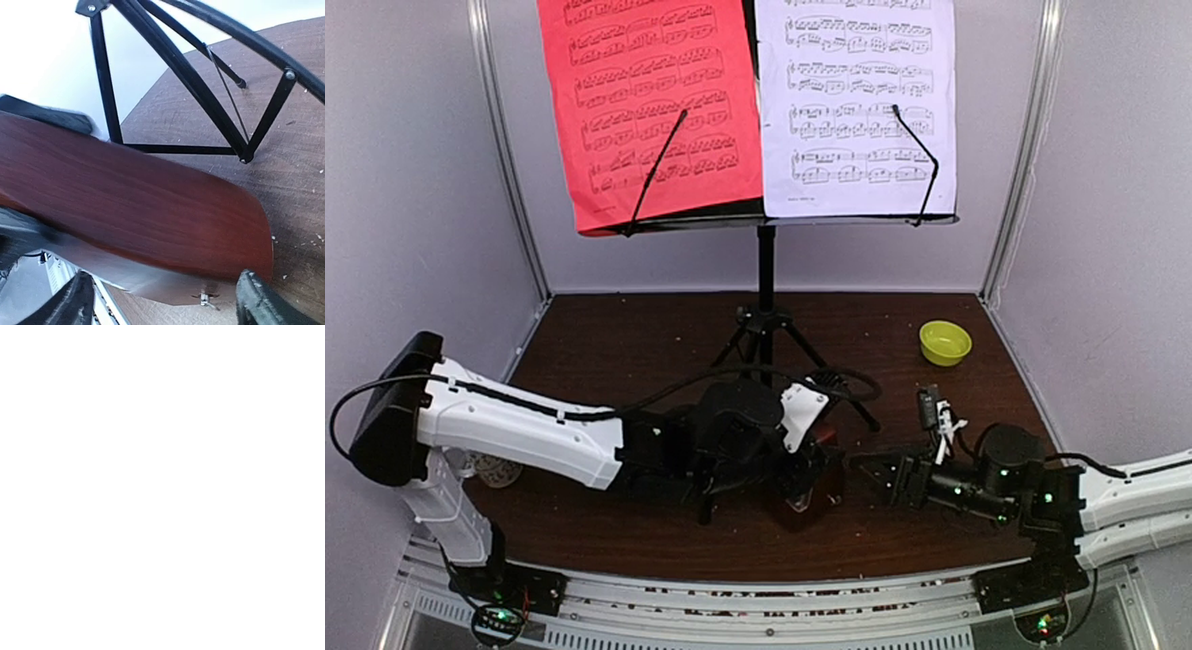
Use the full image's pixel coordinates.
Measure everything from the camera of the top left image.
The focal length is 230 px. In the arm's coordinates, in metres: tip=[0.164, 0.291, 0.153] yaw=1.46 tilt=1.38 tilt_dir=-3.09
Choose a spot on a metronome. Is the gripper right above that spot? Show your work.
Metronome: at (117, 196)
Spot straight below the gripper: (265, 317)
Error right in the picture: about -0.003 m
Error up in the picture: about 0.034 m
Picture right, in the arm's axes = (cos(yaw), sin(yaw)) = (cos(1.46), sin(1.46)) = (0.111, 0.994)
Picture up, in the arm's axes = (-sin(yaw), cos(yaw)) = (-0.994, 0.111)
Move = error right * picture right + error up * picture up = -0.003 * (0.111, 0.994) + 0.034 * (-0.994, 0.111) = (-0.034, 0.001) m
New position = tip + move = (0.164, 0.291) + (-0.034, 0.001) = (0.130, 0.292) m
Distance to move = sqrt((-0.034)^2 + 0.001^2) = 0.034 m
Lined up (within 0.02 m)? 0.034 >= 0.02, so no
